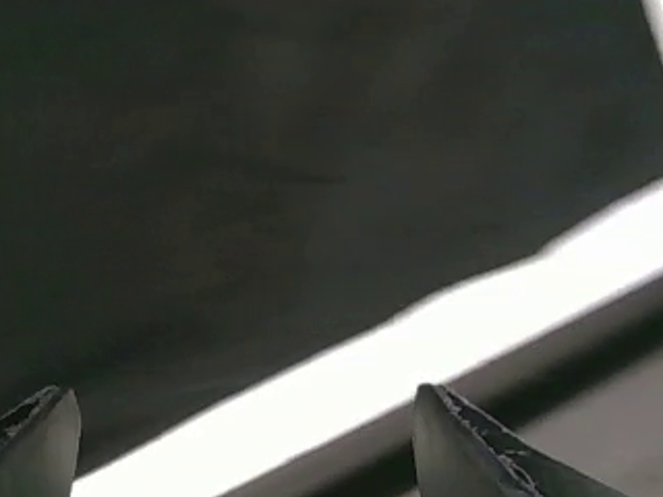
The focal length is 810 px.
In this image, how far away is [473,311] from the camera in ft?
0.917

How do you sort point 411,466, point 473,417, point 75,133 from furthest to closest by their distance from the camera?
point 411,466 > point 75,133 > point 473,417

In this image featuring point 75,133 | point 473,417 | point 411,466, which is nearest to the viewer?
point 473,417

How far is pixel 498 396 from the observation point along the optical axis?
0.960 ft

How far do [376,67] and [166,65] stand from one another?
0.061 m

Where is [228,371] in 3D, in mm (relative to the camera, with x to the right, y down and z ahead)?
(-32, 38, 244)

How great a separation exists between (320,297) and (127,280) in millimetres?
60

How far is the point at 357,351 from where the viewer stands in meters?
0.265

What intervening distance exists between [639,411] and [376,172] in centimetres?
14.6

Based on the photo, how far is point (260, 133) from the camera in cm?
22.9

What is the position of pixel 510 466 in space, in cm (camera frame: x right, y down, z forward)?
(2.3, 2.8, 10.4)

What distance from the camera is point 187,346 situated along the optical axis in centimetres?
23.4

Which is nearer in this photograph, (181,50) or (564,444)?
(181,50)

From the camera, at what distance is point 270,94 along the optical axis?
22.8 cm

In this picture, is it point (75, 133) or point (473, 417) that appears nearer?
point (473, 417)

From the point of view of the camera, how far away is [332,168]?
240 millimetres

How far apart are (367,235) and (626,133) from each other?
3.84 inches

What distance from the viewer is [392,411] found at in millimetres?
278

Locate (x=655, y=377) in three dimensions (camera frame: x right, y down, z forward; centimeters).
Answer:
(11.9, 4.8, 30.9)

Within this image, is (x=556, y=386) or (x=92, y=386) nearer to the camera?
(x=92, y=386)

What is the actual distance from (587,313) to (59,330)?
18.6cm

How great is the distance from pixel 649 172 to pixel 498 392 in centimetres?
9.2

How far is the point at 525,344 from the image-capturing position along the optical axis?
0.954ft
